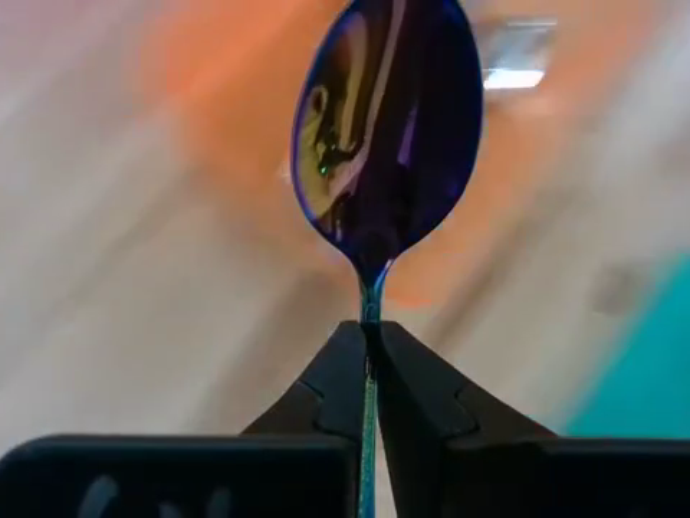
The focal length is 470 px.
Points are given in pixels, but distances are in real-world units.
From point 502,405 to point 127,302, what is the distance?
170 millimetres

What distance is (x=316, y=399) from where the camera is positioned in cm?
6.7

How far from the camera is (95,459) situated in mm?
33

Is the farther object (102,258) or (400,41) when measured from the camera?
(102,258)

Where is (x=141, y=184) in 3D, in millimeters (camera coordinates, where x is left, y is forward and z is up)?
(87, 196, 32)

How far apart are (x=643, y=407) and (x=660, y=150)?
16.0 cm

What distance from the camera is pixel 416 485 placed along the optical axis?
0.232 ft

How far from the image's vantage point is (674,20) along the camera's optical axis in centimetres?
30.5

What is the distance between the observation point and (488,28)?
0.809 feet

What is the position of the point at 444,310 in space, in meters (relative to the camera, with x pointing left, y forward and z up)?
(-0.052, 0.243, -0.027)

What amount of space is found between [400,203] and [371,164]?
0.011 m

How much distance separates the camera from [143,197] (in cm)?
19.6

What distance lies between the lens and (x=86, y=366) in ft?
0.613

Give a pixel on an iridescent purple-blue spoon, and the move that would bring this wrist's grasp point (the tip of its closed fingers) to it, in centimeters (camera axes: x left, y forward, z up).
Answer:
(385, 131), offset (-0.3, -0.1, 5.0)

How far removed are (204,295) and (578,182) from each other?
0.719 ft

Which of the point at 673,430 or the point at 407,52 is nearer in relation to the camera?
the point at 407,52

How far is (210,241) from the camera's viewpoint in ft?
0.672

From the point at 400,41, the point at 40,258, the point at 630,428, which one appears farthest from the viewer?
the point at 630,428
